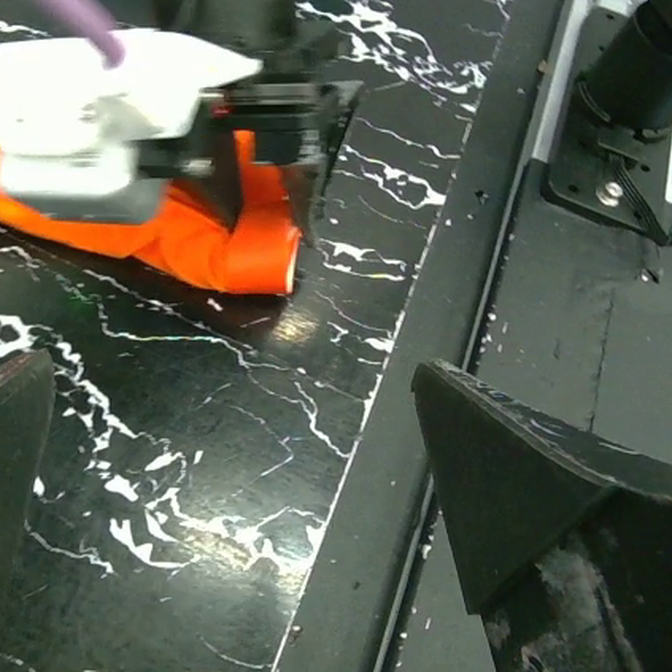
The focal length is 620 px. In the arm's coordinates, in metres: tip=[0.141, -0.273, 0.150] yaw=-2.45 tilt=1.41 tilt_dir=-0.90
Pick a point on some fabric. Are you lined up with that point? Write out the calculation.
Fabric: at (248, 259)
Where the gripper would land if lowered straight down: (208, 505)
Error right in the picture ≈ 0.013 m
Error up in the picture ≈ 0.107 m
Picture right, in the arm's axes = (cos(yaw), sin(yaw)) = (cos(-2.45), sin(-2.45)) = (-0.770, -0.638)
Picture up, in the arm's axes = (-sin(yaw), cos(yaw)) = (0.638, -0.770)
Move = error right × picture right + error up × picture up = 0.013 × (-0.770, -0.638) + 0.107 × (0.638, -0.770) = (0.058, -0.091) m
Target = tip + move = (0.141, -0.273) + (0.058, -0.091) = (0.199, -0.364) m
Distance to move = √(0.058² + (-0.091)²) = 0.108 m
Lined up (within 0.02 m)? 0.108 ≥ 0.02, so no
